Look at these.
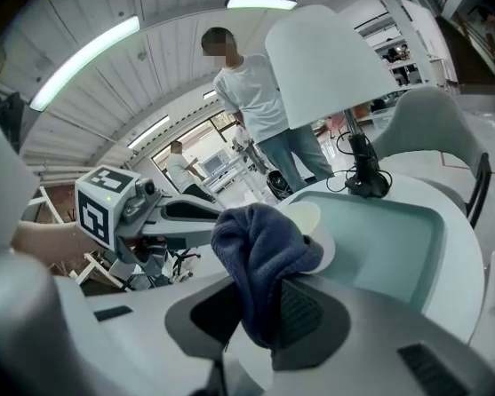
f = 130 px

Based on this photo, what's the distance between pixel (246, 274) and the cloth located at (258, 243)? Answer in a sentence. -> The vector from pixel (246, 274) to the cloth located at (258, 243) has a length of 0.9 in.
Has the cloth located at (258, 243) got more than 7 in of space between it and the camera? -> no
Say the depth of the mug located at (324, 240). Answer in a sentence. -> The z-distance from the camera to the mug located at (324, 240) is 6.2 in.
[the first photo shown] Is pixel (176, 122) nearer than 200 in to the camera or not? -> yes
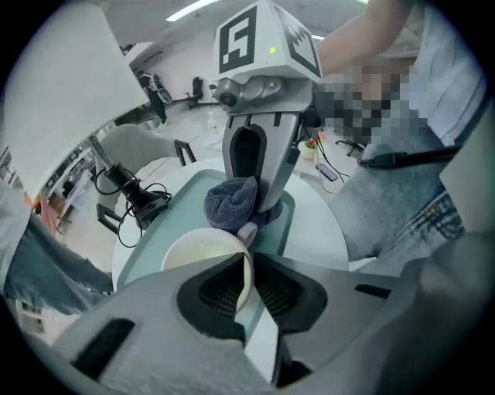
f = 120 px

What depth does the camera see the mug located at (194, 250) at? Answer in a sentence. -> Relative to the camera, the mug located at (194, 250) sits at a depth of 4.8 in.
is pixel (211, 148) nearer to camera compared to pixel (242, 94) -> no
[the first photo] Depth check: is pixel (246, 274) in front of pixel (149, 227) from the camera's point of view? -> yes
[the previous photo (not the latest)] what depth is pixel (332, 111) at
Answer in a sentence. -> Relative to the camera, pixel (332, 111) sits at a depth of 5.2 in.
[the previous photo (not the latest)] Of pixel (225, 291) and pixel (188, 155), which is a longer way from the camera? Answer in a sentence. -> Ranking pixel (225, 291) and pixel (188, 155) by depth, the farther comes out as pixel (188, 155).
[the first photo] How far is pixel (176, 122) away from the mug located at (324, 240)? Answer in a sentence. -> Taking depth into account, pixel (176, 122) and the mug located at (324, 240) are 192.3 in apart.
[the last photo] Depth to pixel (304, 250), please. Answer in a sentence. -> The distance from the camera to pixel (304, 250) is 6.9 in.
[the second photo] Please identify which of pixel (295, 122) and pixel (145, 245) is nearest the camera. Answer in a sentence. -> Between pixel (145, 245) and pixel (295, 122), the nearer to the camera turns out to be pixel (295, 122).
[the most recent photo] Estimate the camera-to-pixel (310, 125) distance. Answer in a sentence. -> The depth of pixel (310, 125) is 4.1 in.
